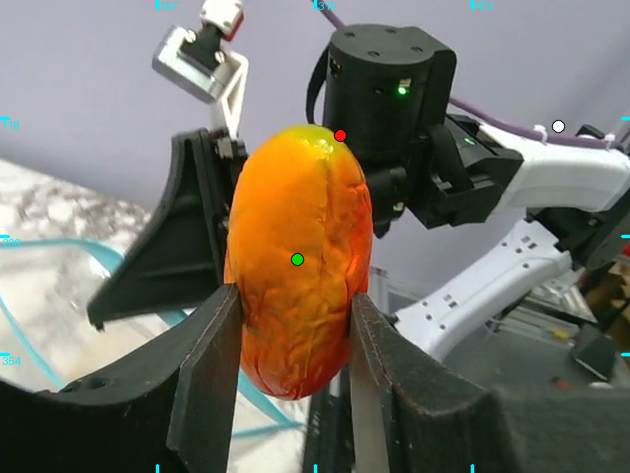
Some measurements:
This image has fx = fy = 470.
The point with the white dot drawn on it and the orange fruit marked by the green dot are 707 millimetres apart.
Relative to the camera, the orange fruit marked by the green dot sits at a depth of 130 millimetres.
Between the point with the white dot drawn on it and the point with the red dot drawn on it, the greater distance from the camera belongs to the point with the white dot drawn on it.
